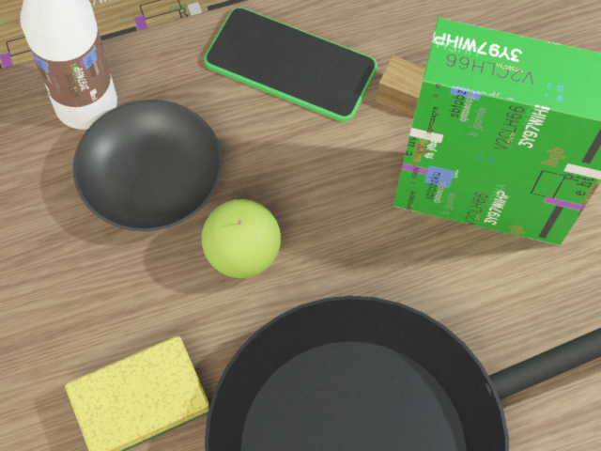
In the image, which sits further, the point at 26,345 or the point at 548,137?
the point at 26,345

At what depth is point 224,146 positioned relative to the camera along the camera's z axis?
953 mm

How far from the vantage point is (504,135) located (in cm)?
77.4

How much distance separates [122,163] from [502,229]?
1.162ft

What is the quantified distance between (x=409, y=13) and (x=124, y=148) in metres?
0.318

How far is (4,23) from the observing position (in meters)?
1.865

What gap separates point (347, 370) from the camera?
0.861m

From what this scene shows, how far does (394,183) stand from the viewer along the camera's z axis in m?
0.940

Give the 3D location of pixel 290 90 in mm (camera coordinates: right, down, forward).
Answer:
(-9, -129, 969)

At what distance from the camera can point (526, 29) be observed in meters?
1.013

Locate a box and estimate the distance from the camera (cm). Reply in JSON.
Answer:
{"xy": [504, 132], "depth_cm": 77.0}

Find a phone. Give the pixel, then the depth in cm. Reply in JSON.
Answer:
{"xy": [291, 64], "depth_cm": 98.2}

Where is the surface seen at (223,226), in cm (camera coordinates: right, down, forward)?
(-6.5, 0.1, 85.2)

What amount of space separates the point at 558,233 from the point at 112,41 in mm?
466

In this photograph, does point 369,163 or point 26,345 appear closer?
point 26,345

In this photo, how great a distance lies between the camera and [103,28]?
1864 millimetres

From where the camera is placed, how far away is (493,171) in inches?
32.55

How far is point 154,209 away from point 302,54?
0.215 metres

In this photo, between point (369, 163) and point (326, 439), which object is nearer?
point (326, 439)
